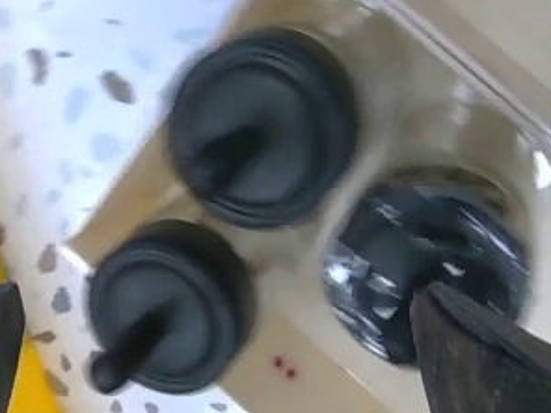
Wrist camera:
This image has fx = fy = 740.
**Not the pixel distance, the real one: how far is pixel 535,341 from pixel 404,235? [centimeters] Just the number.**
10.9

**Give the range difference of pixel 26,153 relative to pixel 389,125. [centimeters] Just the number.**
9.8

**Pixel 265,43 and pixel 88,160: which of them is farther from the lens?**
pixel 88,160

